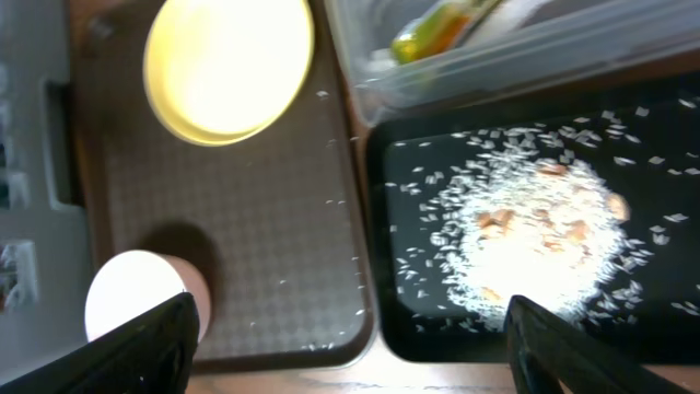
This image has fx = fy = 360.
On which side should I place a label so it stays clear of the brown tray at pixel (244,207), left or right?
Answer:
right
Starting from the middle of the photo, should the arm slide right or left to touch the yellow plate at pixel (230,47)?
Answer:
left
